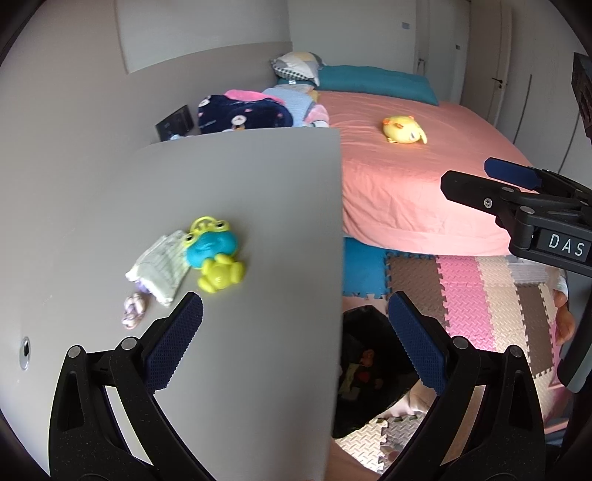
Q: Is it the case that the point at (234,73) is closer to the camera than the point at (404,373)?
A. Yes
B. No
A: B
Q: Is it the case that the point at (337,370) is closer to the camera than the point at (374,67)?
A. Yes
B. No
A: A
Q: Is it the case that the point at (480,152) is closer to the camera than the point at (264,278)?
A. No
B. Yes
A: A
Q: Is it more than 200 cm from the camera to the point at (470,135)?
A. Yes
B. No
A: B
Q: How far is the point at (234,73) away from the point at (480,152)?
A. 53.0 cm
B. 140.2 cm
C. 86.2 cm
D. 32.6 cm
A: B
